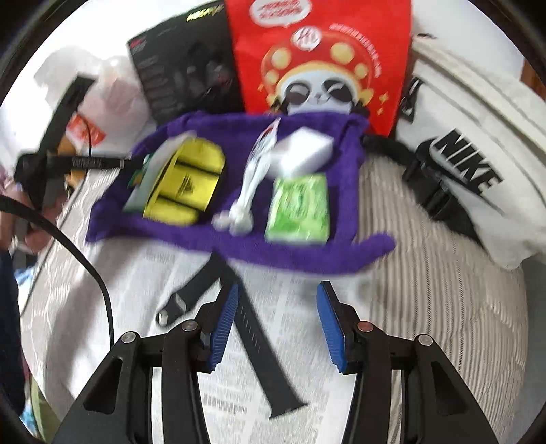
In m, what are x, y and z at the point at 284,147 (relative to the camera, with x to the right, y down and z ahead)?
(0.009, -0.098, 0.230)

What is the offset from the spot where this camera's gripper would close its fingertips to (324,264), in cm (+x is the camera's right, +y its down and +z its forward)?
(3.4, -1.2, 2.6)

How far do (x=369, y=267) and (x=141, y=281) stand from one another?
233 millimetres

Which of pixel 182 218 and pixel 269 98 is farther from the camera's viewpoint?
pixel 269 98

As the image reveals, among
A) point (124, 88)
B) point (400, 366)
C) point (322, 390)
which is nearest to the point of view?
point (400, 366)

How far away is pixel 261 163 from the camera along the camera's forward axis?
21.4cm

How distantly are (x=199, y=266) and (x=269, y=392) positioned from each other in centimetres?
13.4

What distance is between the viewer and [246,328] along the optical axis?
161 millimetres

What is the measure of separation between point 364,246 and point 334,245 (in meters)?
0.023

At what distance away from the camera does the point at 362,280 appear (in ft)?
0.562

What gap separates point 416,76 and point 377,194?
17.4 cm

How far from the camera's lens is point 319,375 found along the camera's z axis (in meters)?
0.133

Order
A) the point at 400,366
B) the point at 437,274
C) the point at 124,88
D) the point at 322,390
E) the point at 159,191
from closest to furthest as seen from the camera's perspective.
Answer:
the point at 400,366
the point at 322,390
the point at 437,274
the point at 159,191
the point at 124,88

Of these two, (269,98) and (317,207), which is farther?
(269,98)

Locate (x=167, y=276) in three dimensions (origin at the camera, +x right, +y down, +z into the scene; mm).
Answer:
(-113, 46, 193)

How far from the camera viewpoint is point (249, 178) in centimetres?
21.1

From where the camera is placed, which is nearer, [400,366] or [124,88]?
[400,366]

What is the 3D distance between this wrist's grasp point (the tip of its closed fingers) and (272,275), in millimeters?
56

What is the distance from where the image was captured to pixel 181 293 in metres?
0.182

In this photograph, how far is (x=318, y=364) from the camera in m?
0.139

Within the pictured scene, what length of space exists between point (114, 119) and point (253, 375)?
0.464 meters

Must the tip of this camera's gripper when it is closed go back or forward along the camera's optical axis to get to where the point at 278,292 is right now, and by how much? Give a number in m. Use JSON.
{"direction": "forward", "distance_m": 0.047}

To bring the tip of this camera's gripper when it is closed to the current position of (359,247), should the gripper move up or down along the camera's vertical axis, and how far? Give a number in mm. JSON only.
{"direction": "up", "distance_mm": 25}

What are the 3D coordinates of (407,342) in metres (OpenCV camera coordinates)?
(0.054, 0.046, 0.066)

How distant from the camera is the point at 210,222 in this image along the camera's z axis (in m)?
0.220

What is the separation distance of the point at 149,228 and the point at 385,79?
0.331 metres

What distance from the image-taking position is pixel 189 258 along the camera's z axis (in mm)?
201
